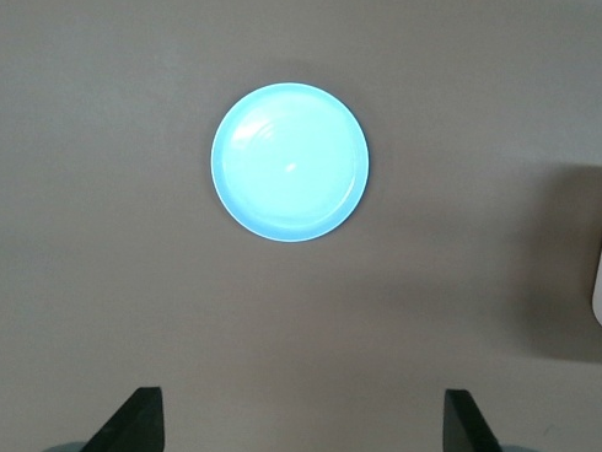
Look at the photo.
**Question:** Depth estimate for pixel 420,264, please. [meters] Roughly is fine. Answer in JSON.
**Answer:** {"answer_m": 0.59}

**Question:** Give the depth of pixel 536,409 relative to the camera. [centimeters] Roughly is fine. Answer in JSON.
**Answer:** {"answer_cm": 62}

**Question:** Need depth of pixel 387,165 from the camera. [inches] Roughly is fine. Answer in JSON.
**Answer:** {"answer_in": 23}

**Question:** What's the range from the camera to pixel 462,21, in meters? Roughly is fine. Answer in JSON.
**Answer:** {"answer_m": 0.55}

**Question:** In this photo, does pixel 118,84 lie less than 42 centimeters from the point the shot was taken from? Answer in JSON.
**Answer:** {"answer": false}

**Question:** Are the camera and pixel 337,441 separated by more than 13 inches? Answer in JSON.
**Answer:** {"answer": true}

